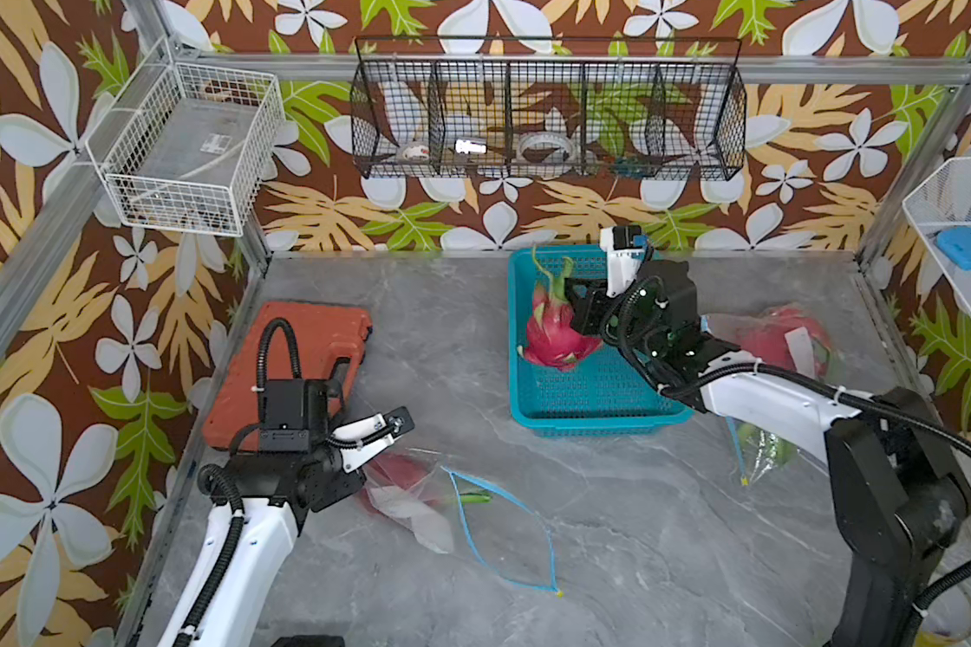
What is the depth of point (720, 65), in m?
0.918
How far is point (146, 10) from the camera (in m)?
0.862
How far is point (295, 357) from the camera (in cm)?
70.5
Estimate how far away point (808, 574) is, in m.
0.859
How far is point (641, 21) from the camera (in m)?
0.903
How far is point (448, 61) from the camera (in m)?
0.922
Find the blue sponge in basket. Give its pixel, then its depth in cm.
(961, 243), 87.5 cm
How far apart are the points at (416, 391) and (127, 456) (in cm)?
41.0
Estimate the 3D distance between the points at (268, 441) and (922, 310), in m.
1.061
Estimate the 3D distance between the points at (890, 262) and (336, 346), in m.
1.024
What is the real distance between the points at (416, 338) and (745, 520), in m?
0.601
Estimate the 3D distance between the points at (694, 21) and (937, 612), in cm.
86.4
